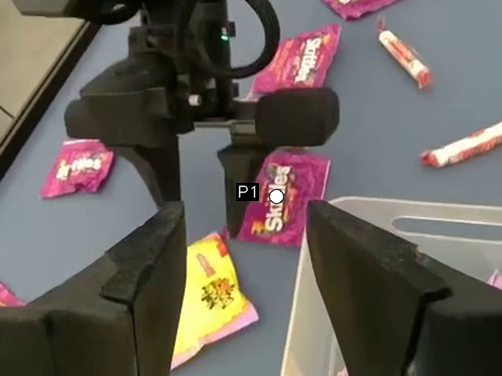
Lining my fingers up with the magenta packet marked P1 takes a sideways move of 43 millimetres right.
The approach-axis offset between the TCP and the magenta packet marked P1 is 193 millimetres.
